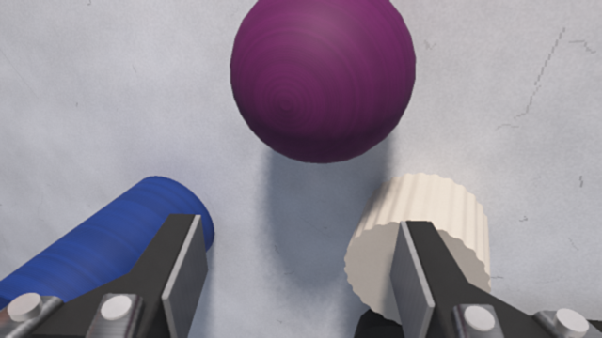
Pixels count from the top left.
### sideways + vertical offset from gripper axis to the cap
Right by 3.1 centimeters, up by 0.4 centimeters.

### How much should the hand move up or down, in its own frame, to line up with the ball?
Up by 4.3 centimeters.

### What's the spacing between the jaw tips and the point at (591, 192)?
7.9 centimeters.

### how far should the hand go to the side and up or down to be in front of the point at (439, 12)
Right by 3.4 centimeters, up by 4.9 centimeters.

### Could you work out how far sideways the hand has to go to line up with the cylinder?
Left by 6.5 centimeters.

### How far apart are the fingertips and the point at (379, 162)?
4.2 centimeters.

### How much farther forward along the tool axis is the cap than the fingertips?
1.3 centimeters.

